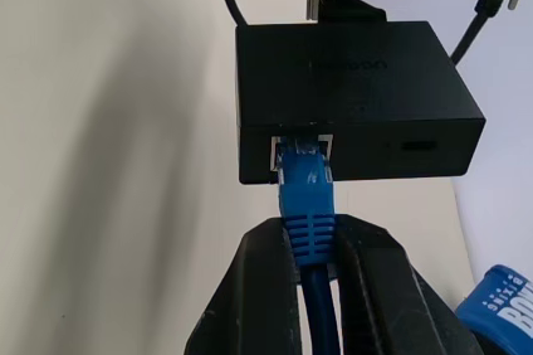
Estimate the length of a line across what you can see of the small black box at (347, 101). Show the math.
True size ≈ 6.0 cm
Opposite edges: (238, 105), (472, 98)
Size in pixels = √((472 - 238)² + (105 - 98)²) = 234 px
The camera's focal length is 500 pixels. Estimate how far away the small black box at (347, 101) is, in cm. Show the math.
Depth = focal length × true size / size in pixels = 500 × 6.0 / 234 = 12.8 cm
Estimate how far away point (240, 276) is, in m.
0.078
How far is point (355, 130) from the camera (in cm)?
12.0
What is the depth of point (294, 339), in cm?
6.6
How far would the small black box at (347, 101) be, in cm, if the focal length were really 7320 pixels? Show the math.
Depth = focal length × true size / size in pixels = 7320 × 6.0 / 234 = 187.7 cm
